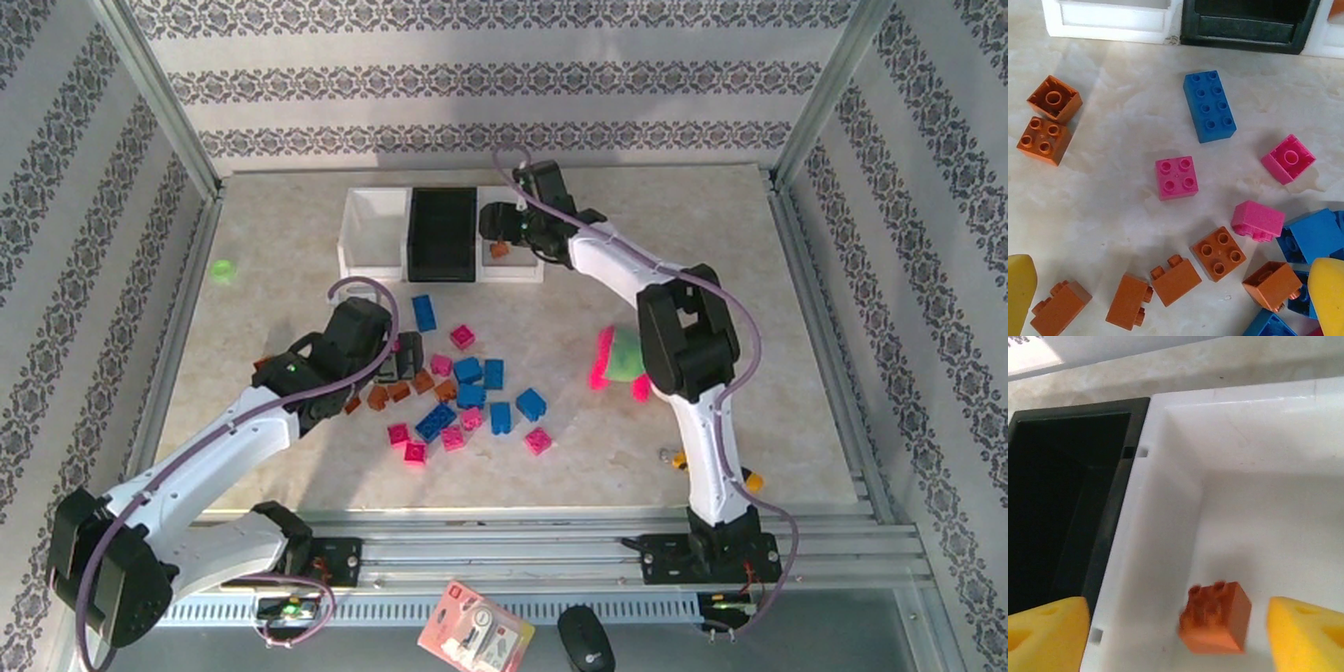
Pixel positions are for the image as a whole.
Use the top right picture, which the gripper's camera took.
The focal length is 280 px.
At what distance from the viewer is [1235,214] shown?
0.779 feet

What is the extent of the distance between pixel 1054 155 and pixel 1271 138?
20.0cm

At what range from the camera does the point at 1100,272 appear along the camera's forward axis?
219 millimetres

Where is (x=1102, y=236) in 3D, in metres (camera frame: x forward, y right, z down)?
(0.228, -0.062, 0.057)

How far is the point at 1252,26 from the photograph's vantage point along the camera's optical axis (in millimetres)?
259

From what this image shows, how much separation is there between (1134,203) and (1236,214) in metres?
0.088

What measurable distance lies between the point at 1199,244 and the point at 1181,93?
0.148 m

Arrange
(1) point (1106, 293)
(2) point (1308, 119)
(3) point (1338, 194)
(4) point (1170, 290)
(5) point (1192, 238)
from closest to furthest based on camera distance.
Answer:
(4) point (1170, 290) < (1) point (1106, 293) < (5) point (1192, 238) < (3) point (1338, 194) < (2) point (1308, 119)

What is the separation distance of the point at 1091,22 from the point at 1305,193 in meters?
0.251

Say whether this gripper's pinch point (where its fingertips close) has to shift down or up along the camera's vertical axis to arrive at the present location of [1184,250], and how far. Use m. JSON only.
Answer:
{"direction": "down", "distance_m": 0.035}

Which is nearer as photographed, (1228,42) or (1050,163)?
(1050,163)

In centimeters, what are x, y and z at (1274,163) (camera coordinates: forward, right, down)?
(24.1, 8.6, -0.4)

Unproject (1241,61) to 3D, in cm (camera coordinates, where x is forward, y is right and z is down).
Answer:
(29.4, 7.0, -11.4)

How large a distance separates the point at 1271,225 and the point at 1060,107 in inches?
7.89

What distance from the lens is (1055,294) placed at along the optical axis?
18.7 centimetres

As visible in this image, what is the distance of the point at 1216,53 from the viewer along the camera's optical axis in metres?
0.294

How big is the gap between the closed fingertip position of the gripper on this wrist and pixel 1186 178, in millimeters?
136

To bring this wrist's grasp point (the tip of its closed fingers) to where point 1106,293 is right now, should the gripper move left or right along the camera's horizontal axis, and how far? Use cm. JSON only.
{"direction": "left", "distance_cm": 5.4}

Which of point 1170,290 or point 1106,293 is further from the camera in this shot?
point 1106,293

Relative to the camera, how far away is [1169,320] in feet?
0.705

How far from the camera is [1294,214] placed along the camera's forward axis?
252 mm

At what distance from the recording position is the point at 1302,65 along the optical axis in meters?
0.302

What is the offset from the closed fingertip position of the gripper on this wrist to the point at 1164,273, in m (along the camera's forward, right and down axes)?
(0.104, -0.007, 0.041)

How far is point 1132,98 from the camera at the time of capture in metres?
0.268

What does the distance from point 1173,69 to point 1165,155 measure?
0.308 ft

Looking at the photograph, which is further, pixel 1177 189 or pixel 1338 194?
pixel 1338 194

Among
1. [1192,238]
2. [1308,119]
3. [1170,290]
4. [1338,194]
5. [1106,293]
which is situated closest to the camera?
[1170,290]
